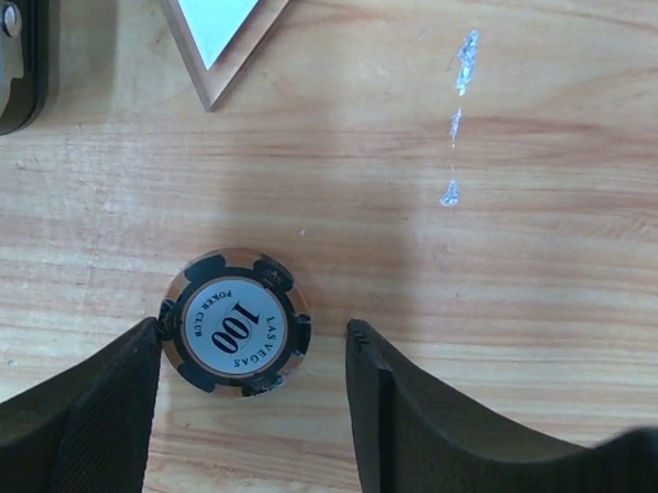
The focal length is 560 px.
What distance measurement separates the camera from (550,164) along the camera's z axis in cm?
14.8

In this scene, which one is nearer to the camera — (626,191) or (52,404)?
(52,404)

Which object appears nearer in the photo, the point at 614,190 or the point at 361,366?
the point at 361,366

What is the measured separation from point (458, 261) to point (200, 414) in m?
0.083

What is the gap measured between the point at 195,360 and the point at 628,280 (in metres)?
0.116

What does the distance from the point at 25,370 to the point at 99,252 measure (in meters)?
0.042

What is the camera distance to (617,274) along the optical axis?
154 millimetres

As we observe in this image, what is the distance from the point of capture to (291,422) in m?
0.157

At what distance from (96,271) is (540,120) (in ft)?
0.399

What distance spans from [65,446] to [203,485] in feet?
0.300

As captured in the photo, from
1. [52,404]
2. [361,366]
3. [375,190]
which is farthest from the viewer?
[375,190]

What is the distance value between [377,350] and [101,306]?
0.254ft

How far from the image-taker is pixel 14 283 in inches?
5.69

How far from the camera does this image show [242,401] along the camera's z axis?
0.508 ft

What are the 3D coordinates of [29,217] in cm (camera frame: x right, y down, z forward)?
(-8.0, -0.8, 14.1)

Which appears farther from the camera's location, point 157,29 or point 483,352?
point 483,352

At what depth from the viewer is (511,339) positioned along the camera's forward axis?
0.512 ft

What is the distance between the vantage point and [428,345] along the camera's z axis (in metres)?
0.155

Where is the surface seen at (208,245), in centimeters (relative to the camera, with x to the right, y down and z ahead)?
(-3.2, 0.0, 14.6)

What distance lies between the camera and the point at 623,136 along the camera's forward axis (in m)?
0.147

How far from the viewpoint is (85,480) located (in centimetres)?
8.5

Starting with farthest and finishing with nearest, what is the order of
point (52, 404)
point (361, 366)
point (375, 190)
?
point (375, 190) → point (361, 366) → point (52, 404)

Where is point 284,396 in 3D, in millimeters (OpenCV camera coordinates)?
(-13, 42, 155)
